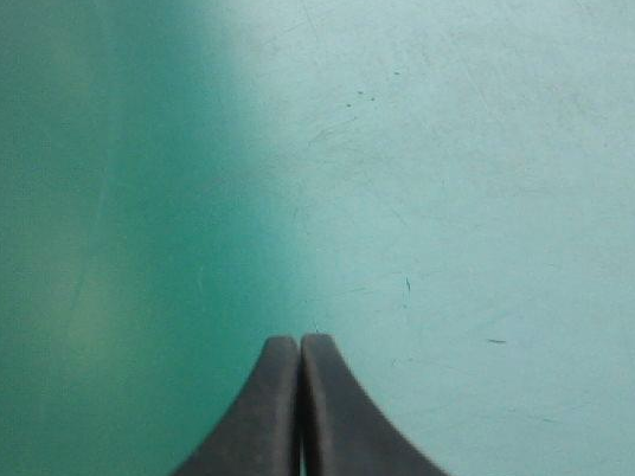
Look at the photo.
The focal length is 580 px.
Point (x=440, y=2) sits 44.0 cm from the camera.
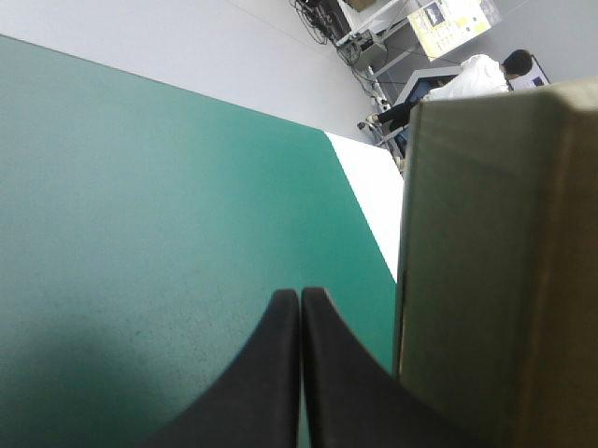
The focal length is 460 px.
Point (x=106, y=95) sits 54.9 cm from the camera.
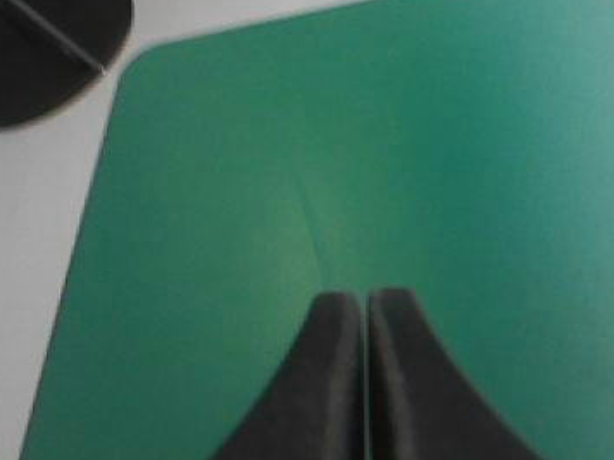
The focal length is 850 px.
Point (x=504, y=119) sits 50.8 cm from the camera.
